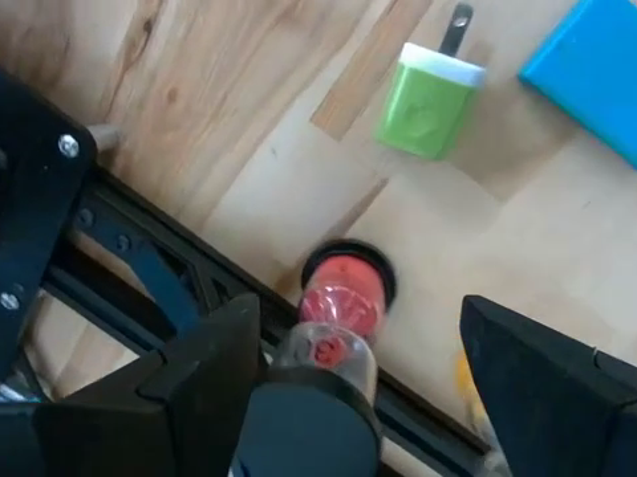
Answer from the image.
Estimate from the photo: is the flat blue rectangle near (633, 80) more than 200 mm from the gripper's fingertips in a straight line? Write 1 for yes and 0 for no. 0
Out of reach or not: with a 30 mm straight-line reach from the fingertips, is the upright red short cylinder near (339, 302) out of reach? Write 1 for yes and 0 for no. 1
